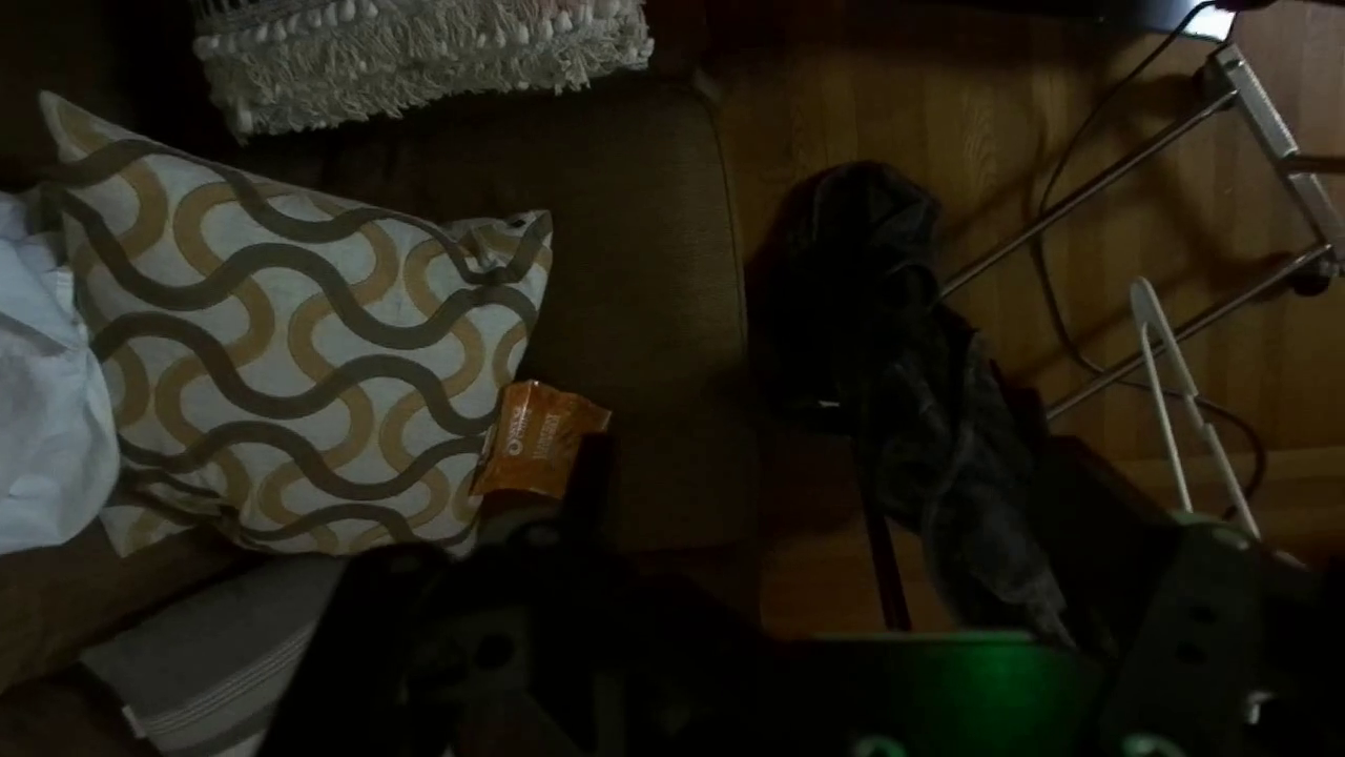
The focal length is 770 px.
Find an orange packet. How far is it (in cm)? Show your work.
Location: (541, 435)
Opposite edges: (528, 492), (561, 391)
Span in the image = √((561 - 528)² + (492 - 391)²) = 106 px
True span ≈ 12.3 cm
Distance from the camera = focal length · true span / span in the image = 770 · 12.3 / 106 = 89.3 cm
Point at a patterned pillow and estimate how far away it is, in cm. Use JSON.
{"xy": [314, 348], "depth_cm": 73.7}
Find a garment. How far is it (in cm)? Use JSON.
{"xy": [936, 421], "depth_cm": 61.3}
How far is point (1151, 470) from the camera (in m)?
1.274
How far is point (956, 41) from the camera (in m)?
1.140
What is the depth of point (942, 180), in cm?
119.7
